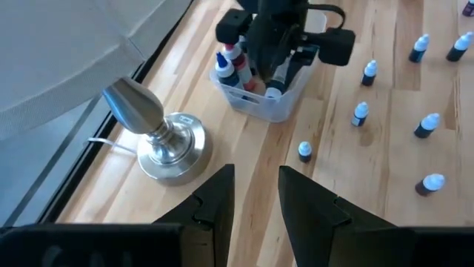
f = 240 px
**If you had to move the bottle at x=420, y=47 by hand to line it up with the gripper, which sideways direction in the image would you move it?**
Left.

**Estimate from the photo: is the white cap at x=433, y=181 within 10 centimeters of the gripper's fingertips in a straight line?**
No.

**To reach the bottle at x=420, y=47, which vertical direction in the picture must the white cap at x=433, y=181 travel?**
Up.

